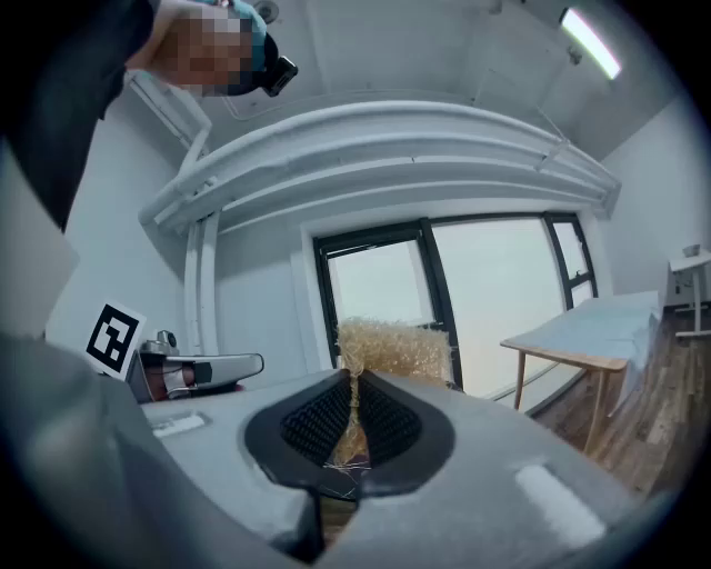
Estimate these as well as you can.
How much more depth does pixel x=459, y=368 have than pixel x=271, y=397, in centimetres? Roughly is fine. 103 cm
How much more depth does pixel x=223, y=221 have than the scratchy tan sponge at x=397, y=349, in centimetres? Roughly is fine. 101 cm
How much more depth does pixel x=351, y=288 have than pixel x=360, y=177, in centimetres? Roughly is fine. 30 cm
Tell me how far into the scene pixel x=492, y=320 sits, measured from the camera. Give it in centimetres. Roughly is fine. 121 cm
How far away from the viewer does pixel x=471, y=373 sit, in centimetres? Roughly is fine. 114 cm
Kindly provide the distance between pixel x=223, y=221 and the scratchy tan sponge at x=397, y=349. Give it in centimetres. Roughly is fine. 161 cm
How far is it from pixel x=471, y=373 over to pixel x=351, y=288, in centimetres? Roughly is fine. 125 cm
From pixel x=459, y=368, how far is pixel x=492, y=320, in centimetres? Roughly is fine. 52 cm
